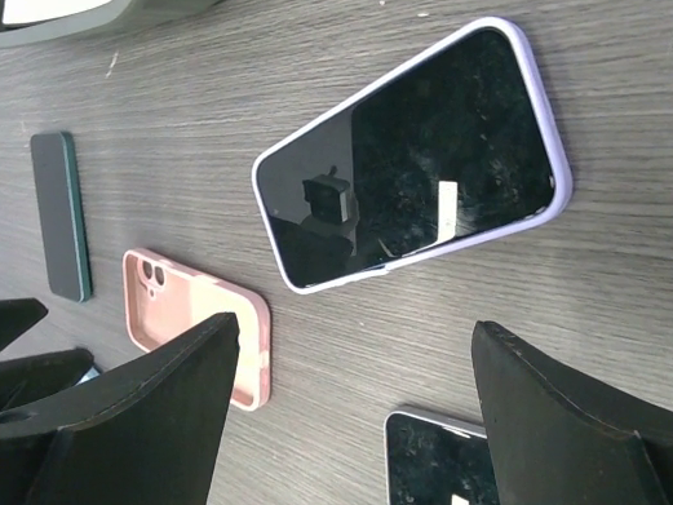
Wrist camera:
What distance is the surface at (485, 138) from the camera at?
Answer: Its depth is about 7.1 in.
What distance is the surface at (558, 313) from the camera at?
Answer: Its depth is about 7.3 in.
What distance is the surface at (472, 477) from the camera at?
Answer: Its depth is about 8.4 in.
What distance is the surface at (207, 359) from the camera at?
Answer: Its depth is about 4.8 in.
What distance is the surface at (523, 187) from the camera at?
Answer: Its depth is about 6.9 in.
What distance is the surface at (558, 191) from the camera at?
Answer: Its depth is about 6.5 in.
